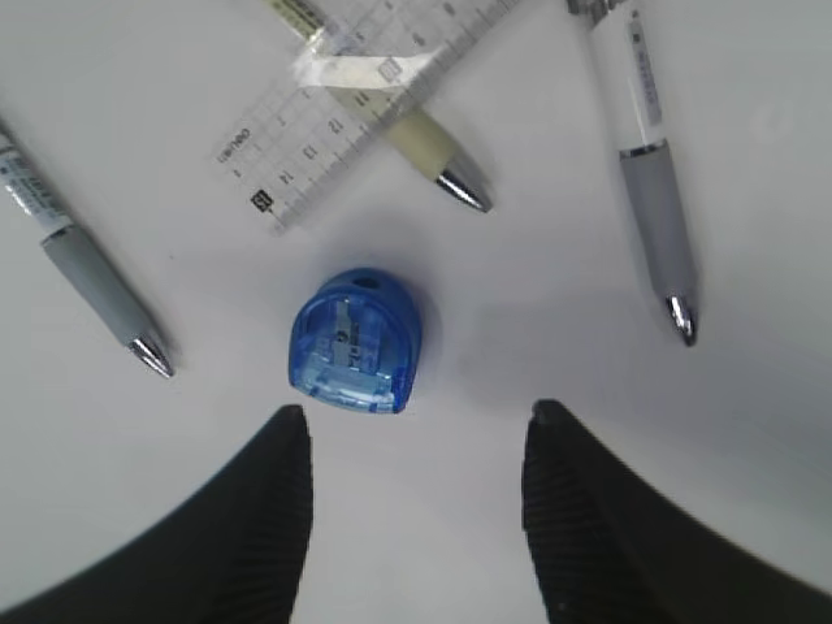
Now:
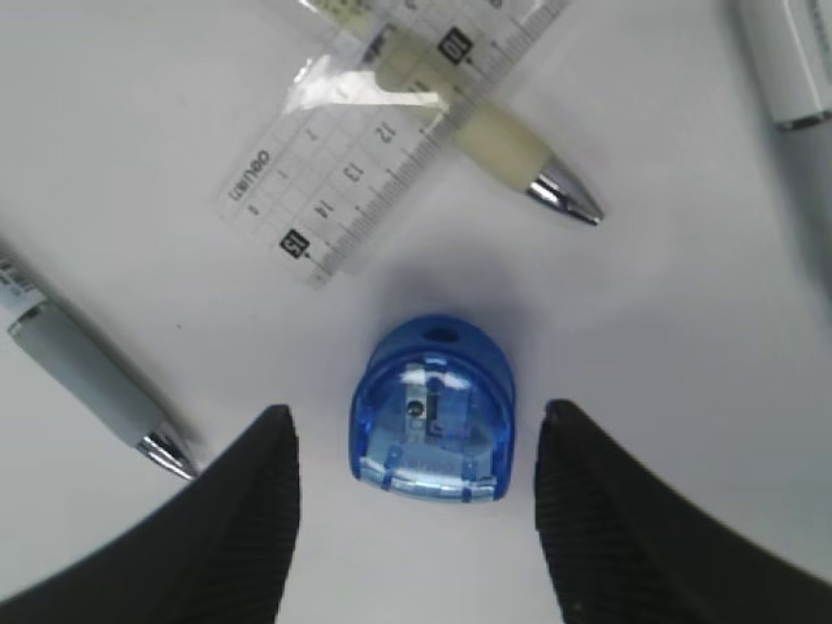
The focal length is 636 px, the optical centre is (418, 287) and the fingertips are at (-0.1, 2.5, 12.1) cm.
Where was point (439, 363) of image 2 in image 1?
[362, 303]
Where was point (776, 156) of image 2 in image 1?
[623, 175]
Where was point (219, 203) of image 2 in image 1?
[209, 164]
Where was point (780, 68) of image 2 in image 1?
[622, 110]
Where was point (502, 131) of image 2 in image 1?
[420, 134]
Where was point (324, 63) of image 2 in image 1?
[295, 69]
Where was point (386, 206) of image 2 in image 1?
[332, 180]
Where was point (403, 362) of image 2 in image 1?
[334, 299]
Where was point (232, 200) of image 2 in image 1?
[218, 163]
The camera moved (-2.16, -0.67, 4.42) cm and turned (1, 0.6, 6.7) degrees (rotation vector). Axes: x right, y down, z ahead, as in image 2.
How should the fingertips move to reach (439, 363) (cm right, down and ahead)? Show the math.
Match in image 1: (362, 303)
Lens distortion: small
Corrected for the turn = (362, 303) rotated by (-1, -0.6, -6.7) degrees = (358, 321)
Parallax in x = 358 - 439 = -81 px
Pixels from centre = 358 - 418 = -60 px
Depth = (focal length * move right - pixels from centre * move ahead) / parallax = (636 * (-2.16) - (-60) * 4.42) / (-81) = (-1373.76 - (-265.2)) / (-81) = -1108.56 / (-81) = 13.7 cm
Right of the camera = (x - centre x) * depth / focal length = (439 - 418) * 13.7 / 636 = 0.5 cm
Down from the camera = (y - centre y) * depth / focal length = (363 - 287) * 13.7 / 636 = 1.6 cm
From the fingertips = (right, down, depth) - fingertips = (0.5, 1.6, 13.7) - (-0.1, 2.5, 12.1) = (0.6, -0.9, 1.6) cm
If I closed now, would that point be between the fingertips? no
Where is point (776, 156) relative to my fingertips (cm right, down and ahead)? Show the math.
Match in image 1: (623, 175)
Lens distortion: small
Corrected for the turn = (623, 175) rotated by (-1, -0.6, -6.7) degrees = (601, 164)
Parallax in x = 601 - 776 = -175 px
Pixels from centre = 601 - 418 = 183 px
Depth = (focal length * move right - pixels from centre * move ahead) / parallax = (636 * (-2.16) - 183 * 4.42) / (-175) = (-1373.76 - 808.86) / (-175) = -2182.62 / (-175) = 12.5 cm
Right of the camera = (x - centre x) * depth / focal length = (776 - 418) * 12.5 / 636 = 7.0 cm
Down from the camera = (y - centre y) * depth / focal length = (156 - 287) * 12.5 / 636 = -2.6 cm
From the fingertips = (right, down, depth) - fingertips = (7.0, -2.6, 12.5) - (-0.1, 2.5, 12.1) = (7.1, -5.1, 0.4) cm
If I closed now, would that point be between the fingertips? no
